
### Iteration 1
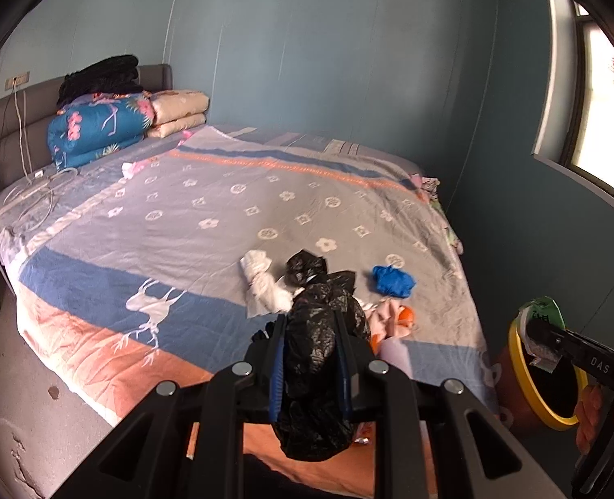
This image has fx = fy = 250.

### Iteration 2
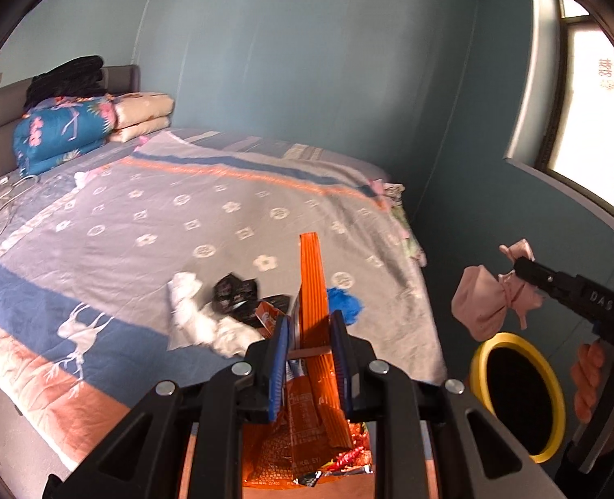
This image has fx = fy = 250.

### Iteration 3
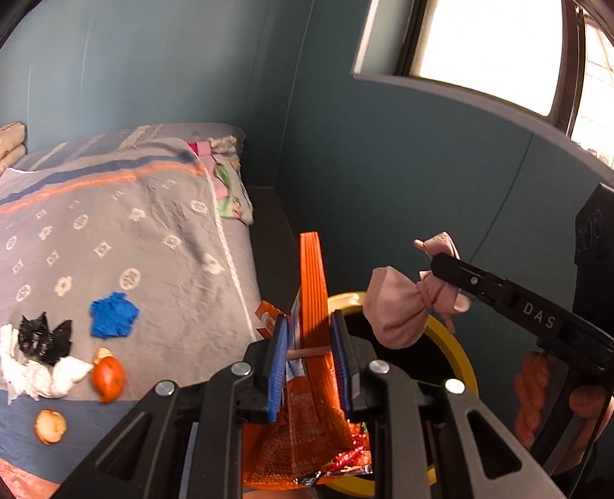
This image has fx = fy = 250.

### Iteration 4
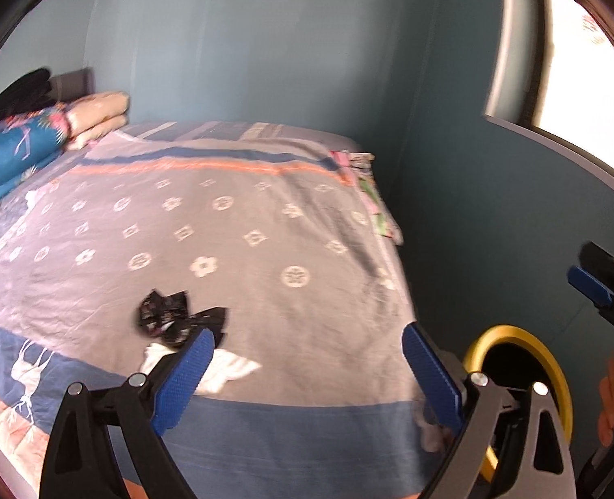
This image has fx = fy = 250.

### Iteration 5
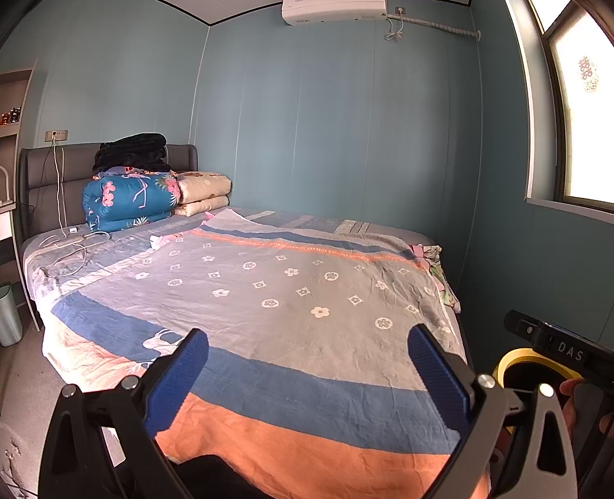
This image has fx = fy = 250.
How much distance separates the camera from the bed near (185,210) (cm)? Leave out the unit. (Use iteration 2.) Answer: 59.2
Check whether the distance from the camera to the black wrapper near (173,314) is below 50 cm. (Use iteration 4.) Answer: yes
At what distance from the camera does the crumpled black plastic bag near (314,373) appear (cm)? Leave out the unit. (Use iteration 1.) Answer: 9.5
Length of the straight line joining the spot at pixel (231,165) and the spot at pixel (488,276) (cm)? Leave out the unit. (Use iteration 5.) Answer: 224.1
